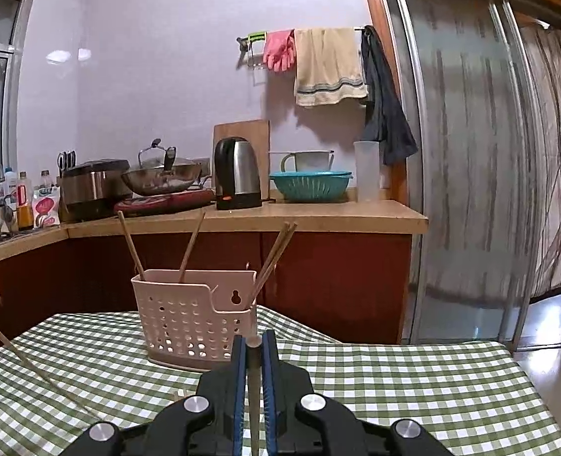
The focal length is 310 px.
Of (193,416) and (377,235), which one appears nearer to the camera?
(193,416)

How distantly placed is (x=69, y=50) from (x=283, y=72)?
1.401 metres

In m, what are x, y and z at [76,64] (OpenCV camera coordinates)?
(-1.249, -1.114, 1.432)

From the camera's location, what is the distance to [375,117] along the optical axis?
1.094m

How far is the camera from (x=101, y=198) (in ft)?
3.422

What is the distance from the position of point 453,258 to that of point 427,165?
543 millimetres

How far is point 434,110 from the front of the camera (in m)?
1.355

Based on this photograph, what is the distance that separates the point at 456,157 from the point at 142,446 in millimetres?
1677

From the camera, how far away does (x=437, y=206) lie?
56.19 inches

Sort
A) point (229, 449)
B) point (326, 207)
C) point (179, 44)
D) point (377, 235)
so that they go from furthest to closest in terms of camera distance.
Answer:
point (179, 44), point (326, 207), point (377, 235), point (229, 449)

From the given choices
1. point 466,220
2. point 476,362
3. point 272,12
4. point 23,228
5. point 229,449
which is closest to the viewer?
point 229,449

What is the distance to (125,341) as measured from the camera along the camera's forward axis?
50.4 centimetres

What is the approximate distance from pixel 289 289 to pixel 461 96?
138.8cm

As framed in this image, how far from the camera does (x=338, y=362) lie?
1.438ft

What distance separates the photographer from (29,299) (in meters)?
0.719

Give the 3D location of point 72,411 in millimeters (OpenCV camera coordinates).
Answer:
(-285, 245, 290)

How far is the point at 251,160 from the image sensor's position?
3.131 feet

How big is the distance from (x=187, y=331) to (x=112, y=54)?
173.7 centimetres

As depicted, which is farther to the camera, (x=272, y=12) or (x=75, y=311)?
(x=272, y=12)

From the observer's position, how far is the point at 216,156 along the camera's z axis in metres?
0.894

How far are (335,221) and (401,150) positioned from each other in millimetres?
597

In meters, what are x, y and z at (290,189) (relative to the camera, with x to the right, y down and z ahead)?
(0.035, -0.133, 1.046)

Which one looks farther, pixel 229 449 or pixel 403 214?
pixel 403 214
